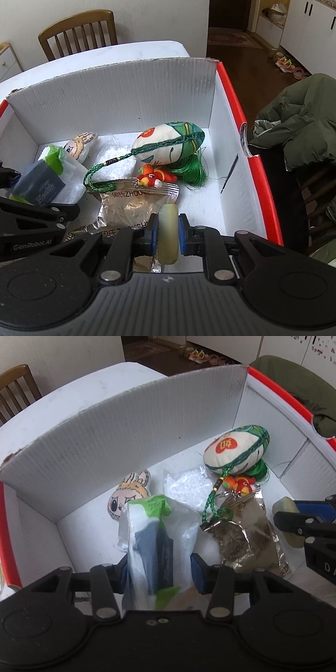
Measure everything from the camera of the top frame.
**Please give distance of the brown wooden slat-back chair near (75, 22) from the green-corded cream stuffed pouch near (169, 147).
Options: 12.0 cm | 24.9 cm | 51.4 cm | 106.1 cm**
106.1 cm

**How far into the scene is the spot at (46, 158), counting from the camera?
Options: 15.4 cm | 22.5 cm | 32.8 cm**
15.4 cm

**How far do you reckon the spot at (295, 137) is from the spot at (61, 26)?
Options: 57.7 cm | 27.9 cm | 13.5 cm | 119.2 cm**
119.2 cm

